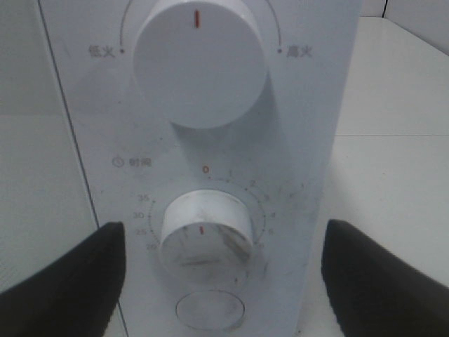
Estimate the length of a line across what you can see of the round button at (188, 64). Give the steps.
True size ≈ 3.6 cm
Opposite edges: (133, 64), (265, 64)
Size in pixels = 265 − 133 = 132 px
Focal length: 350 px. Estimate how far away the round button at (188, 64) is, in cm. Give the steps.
Depth = focal length × true size / size in pixels = 350 × 3.6 / 132 = 9.5 cm
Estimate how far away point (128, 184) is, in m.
0.136
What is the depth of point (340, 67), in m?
0.113
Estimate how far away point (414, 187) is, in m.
0.346
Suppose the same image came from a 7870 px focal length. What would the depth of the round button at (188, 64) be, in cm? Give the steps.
Depth = focal length × true size / size in pixels = 7870 × 3.6 / 132 = 214.6 cm
